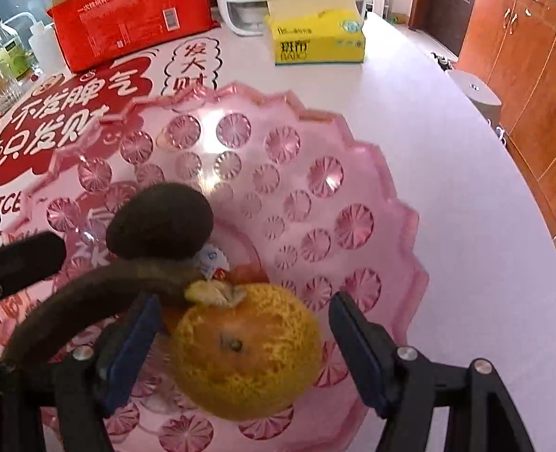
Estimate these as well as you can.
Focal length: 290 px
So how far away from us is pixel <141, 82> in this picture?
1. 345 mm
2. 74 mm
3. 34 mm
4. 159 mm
1.

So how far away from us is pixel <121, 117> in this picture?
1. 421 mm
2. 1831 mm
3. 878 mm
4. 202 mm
4.

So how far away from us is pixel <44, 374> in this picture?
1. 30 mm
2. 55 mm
2.

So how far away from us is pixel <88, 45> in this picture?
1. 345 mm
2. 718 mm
1.

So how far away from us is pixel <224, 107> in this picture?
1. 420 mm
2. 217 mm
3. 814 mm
2.

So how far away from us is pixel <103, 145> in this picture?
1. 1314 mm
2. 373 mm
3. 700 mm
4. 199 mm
4.

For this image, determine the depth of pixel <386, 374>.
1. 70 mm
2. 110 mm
1.

